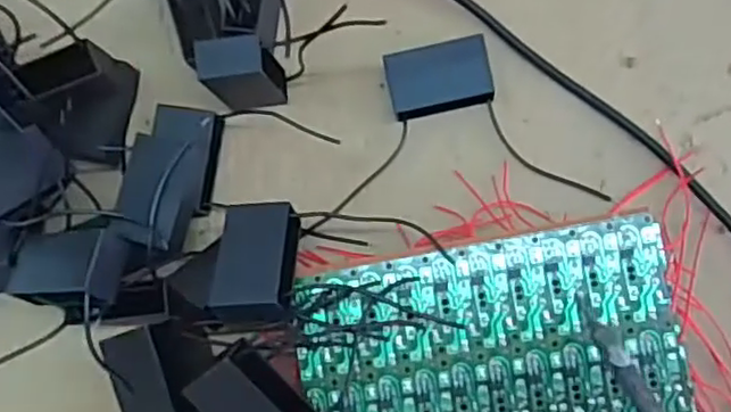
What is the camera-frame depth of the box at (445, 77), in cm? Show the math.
Edges: (387, 89), (489, 65)
Physical size across the view ≈ 5.0 cm
Size in the image = √((489 − 387)² + (89 − 65)²) = 105 px
Focal length ≈ 720 px
Depth = focal length × physical size ÷ size in the image = 720 × 5.0 ÷ 105 = 34.3 cm
